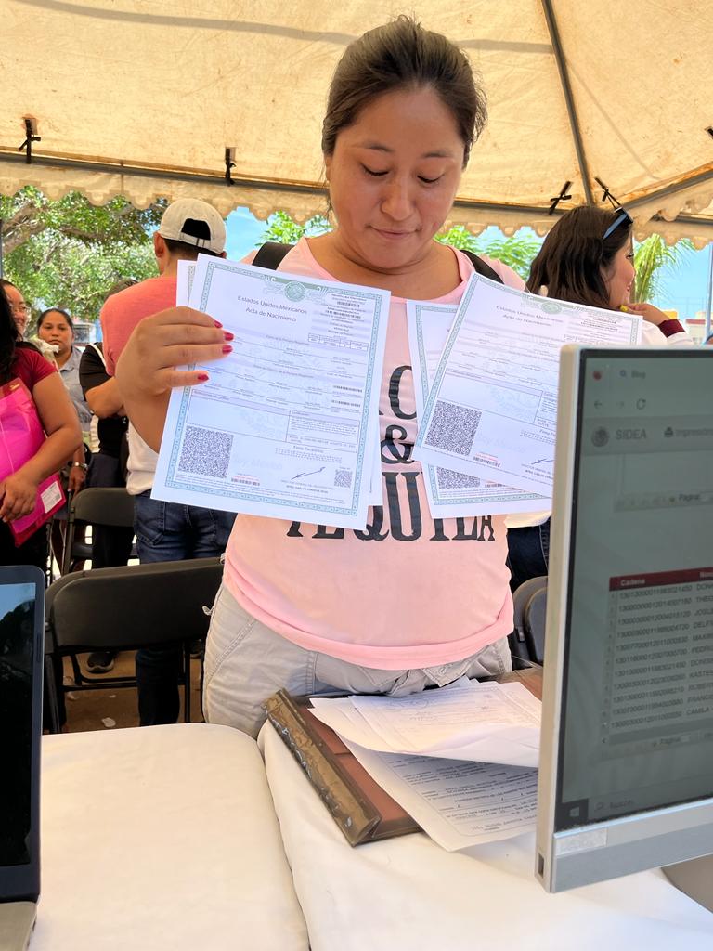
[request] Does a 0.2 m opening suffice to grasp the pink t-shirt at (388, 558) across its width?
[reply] no
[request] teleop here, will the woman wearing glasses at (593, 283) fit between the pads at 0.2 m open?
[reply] no
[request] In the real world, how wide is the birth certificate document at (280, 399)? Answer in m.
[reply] I'd put it at 0.25 m.
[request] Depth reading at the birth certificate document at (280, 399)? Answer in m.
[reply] The camera is 1.33 m from the birth certificate document at (280, 399).
